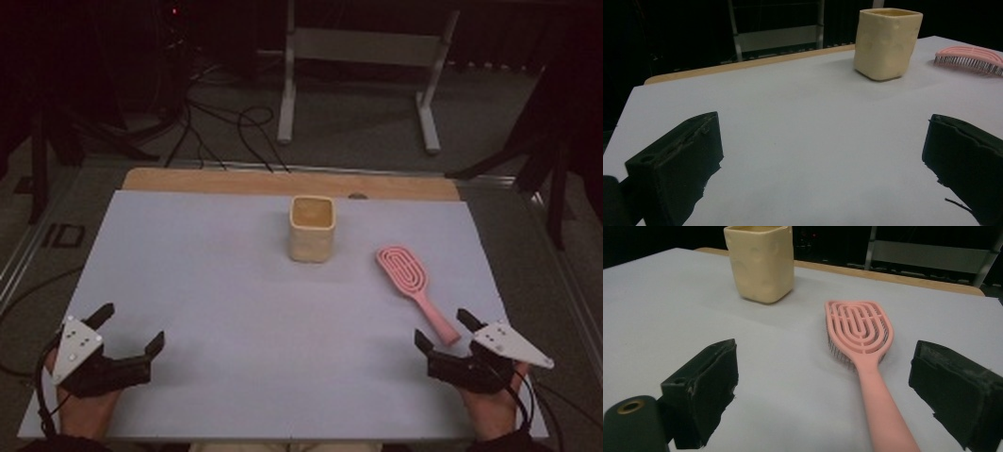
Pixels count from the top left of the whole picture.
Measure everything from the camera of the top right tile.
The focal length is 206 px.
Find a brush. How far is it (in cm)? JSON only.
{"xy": [972, 58], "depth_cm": 40.2}
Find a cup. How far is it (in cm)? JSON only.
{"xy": [887, 44], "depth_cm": 33.0}
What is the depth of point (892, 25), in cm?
31.5
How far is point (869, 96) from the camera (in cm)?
33.2
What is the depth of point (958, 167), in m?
0.073
